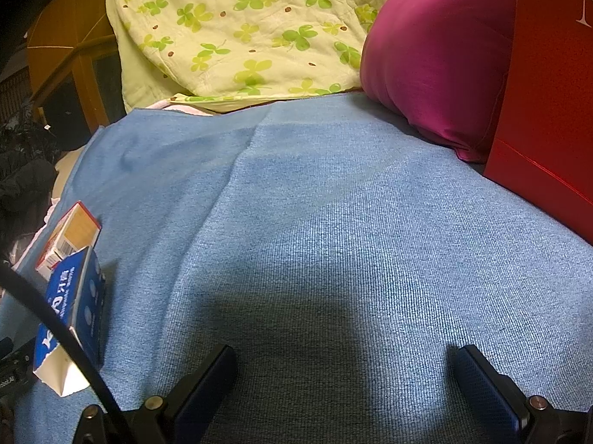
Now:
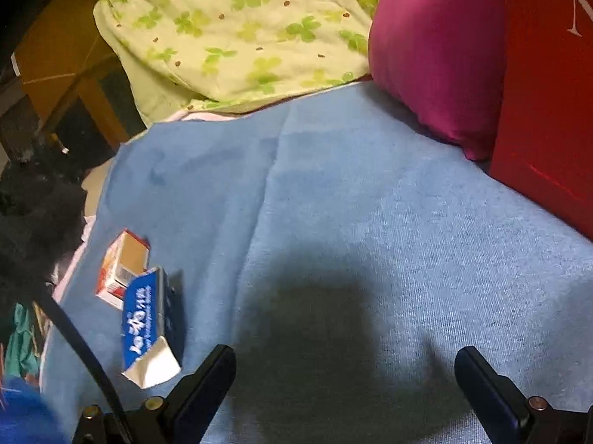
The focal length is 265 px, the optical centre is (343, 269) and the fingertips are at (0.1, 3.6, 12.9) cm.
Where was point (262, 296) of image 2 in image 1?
[209, 279]
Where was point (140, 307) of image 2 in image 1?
[60, 292]
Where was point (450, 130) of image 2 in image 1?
[443, 129]
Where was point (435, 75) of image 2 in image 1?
[433, 73]
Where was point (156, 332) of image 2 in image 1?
[67, 322]
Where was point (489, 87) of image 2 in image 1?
[488, 87]
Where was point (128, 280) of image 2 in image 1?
[66, 255]
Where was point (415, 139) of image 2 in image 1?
[404, 138]
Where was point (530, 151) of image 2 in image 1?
[533, 145]
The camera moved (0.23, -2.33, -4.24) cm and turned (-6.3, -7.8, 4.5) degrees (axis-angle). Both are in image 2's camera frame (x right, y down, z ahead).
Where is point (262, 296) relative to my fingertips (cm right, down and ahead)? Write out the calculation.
In image 1: (209, 279)
Lens distortion: significant, but it mostly cancels in the depth
Corrected for the turn = (209, 279) rotated by (6.3, 7.8, -4.5) degrees = (252, 259)
Parallax in y = 259 - 296 = -37 px
Pixels from centre = 259 - 269 = -10 px
Depth = (focal length × move down - pixels from centre × move ahead) / parallax = (265 × (-2.33) - (-10) × (-4.24)) / (-37) = (-617.45 - 42.4) / (-37) = -659.85 / (-37) = 17.8 cm
Right of the camera ≈ -5.6 cm
Down from the camera ≈ 1.9 cm
Offset = (right, down, depth) - fingertips = (-5.6, 1.9, 17.8) - (0.1, 3.6, 12.9) = (-5.7, -1.7, 4.9) cm
Between the fingers? no
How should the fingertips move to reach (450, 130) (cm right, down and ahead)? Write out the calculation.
In image 1: (443, 129)
Lens distortion: significant, but it mostly cancels in the depth
Corrected for the turn = (443, 129) rotated by (6.3, 7.8, -4.5) degrees = (482, 68)
Parallax in y = 68 - 130 = -62 px
Pixels from centre = 68 - 269 = -201 px
Depth = (focal length × move down - pixels from centre × move ahead) / parallax = (265 × (-2.33) - (-201) × (-4.24)) / (-62) = (-617.45 - 852.24) / (-62) = -1469.69 / (-62) = 23.7 cm
Right of the camera ≈ 11.5 cm
Down from the camera ≈ -14.9 cm
Offset = (right, down, depth) - fingertips = (11.5, -14.9, 23.7) - (0.1, 3.6, 12.9) = (11.4, -18.5, 10.8) cm
Between the fingers? no
